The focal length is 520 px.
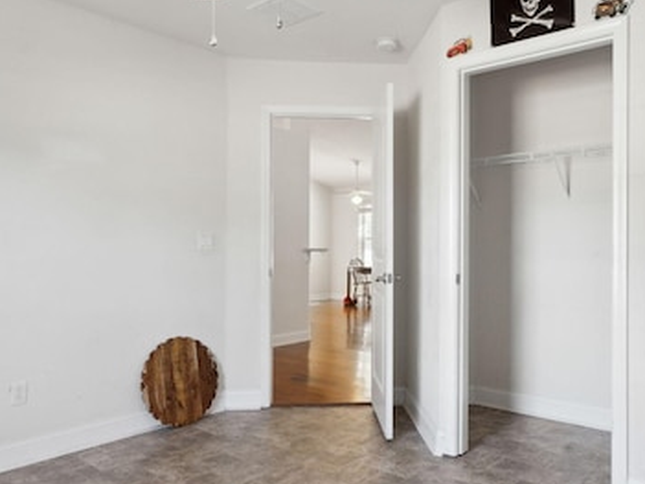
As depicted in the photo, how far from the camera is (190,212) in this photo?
11.9ft

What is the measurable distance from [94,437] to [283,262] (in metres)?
3.18

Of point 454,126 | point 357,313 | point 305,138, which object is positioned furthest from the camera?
point 357,313

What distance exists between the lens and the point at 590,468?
2680mm

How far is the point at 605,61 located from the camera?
326 cm

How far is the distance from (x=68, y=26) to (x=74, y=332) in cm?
176

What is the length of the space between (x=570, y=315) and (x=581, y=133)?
1.22 m

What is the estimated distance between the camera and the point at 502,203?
147 inches

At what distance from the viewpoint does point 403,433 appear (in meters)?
3.28

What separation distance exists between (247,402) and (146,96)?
2.19m

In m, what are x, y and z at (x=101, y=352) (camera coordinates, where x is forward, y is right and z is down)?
(3.21, -1.33, 0.67)

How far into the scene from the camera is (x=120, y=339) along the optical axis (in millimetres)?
3285

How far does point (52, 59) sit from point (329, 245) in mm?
8955

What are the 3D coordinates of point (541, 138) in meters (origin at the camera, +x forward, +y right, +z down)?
(3.56, 1.53, -0.71)

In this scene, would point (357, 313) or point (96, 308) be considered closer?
point (96, 308)

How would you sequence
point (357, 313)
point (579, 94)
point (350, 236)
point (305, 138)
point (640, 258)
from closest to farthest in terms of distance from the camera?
1. point (640, 258)
2. point (579, 94)
3. point (305, 138)
4. point (357, 313)
5. point (350, 236)

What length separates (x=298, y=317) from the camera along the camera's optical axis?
20.6 ft

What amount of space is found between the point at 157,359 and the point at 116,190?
110 centimetres

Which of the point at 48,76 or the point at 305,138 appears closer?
the point at 48,76

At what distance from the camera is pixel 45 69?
9.87 ft

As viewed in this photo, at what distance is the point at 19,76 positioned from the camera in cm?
292

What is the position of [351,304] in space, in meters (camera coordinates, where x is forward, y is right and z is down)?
(9.90, 0.58, 1.20)

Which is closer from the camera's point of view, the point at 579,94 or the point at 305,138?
the point at 579,94
